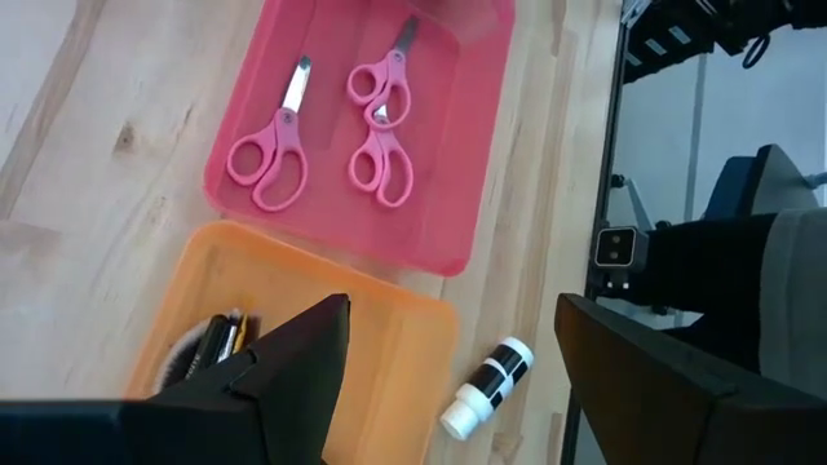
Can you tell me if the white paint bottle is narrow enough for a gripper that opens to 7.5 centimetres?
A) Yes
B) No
A) Yes
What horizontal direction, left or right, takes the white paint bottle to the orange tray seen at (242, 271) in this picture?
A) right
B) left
B) left
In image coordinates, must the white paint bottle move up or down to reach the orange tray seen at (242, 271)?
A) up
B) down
A) up
